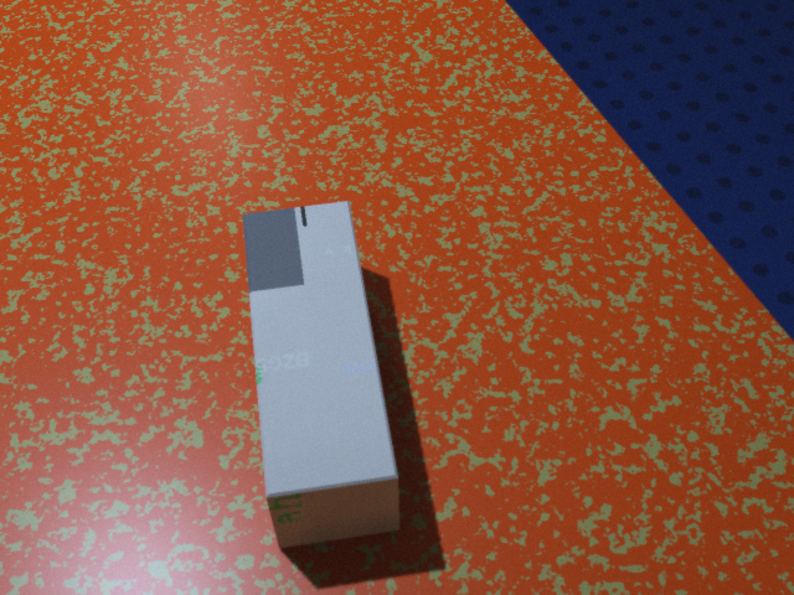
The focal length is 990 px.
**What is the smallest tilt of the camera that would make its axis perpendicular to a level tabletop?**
Approximately 38 deg

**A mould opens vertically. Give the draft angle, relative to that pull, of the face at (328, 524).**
Approximately 0 deg

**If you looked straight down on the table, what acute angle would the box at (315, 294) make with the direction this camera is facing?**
Approximately 8 deg

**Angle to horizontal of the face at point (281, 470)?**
Approximately 0 deg

